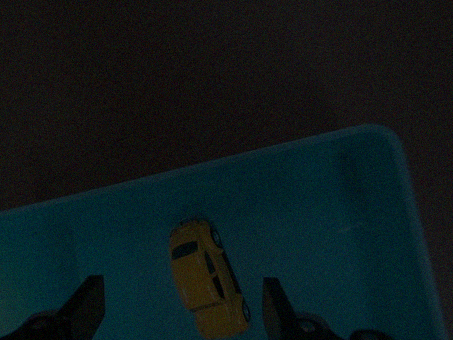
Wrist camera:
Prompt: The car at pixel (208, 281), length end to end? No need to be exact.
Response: 109 mm

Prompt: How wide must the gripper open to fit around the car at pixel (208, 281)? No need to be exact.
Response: 51 mm

